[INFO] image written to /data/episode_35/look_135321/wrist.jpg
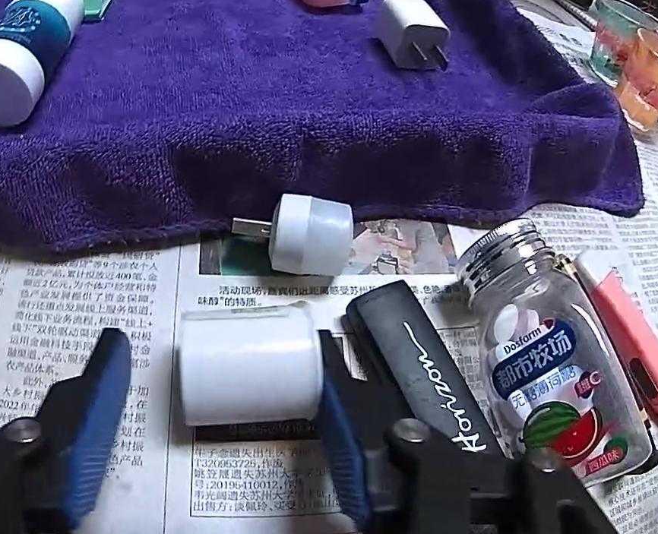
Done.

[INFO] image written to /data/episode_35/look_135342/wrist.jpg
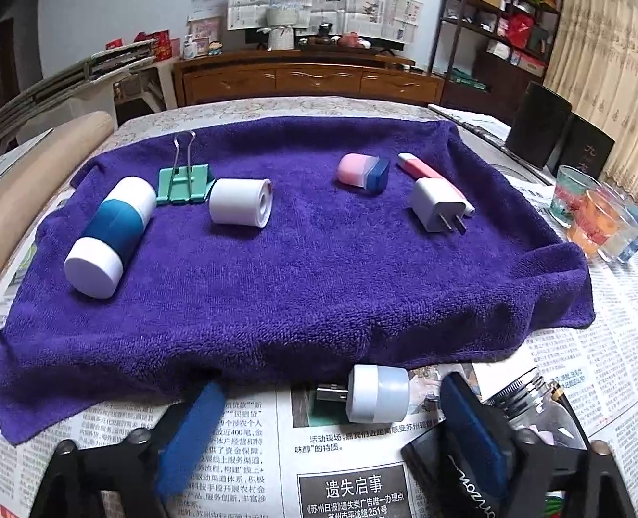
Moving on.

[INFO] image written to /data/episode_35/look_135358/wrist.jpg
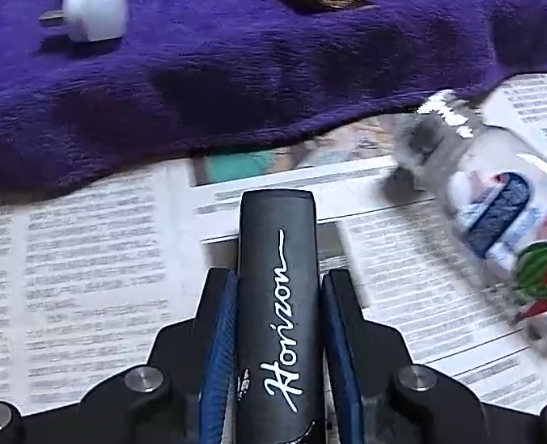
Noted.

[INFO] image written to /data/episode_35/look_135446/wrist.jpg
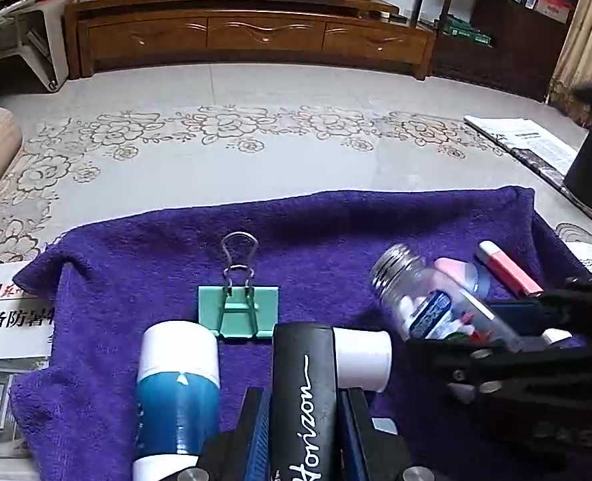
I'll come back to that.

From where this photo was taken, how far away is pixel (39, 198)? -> about 28.4 centimetres
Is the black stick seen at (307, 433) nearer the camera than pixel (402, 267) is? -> yep
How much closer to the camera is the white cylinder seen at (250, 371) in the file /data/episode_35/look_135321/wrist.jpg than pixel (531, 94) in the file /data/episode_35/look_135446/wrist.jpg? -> 220.9 centimetres
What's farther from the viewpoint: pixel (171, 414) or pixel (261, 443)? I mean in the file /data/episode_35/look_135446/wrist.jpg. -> pixel (171, 414)
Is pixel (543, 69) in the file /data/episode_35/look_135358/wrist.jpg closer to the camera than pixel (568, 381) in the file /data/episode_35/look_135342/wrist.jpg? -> nope
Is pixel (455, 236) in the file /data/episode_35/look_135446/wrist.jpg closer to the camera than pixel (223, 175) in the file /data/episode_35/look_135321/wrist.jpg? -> nope
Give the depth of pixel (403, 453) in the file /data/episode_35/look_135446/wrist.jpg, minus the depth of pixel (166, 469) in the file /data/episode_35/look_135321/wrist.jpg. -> -2.2 centimetres
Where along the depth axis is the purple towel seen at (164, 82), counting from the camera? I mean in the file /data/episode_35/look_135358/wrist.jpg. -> about 13.9 centimetres
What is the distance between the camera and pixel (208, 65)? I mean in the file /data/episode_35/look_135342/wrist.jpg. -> about 151.5 centimetres
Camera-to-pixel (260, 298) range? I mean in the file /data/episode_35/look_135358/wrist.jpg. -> about 11.1 centimetres
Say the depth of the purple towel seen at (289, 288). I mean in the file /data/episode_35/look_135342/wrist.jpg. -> about 14.4 centimetres
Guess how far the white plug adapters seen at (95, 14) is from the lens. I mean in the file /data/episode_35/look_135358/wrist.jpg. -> about 17.0 centimetres
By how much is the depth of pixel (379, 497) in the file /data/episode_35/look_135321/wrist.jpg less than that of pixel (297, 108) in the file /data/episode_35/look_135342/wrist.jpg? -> 30.5 centimetres
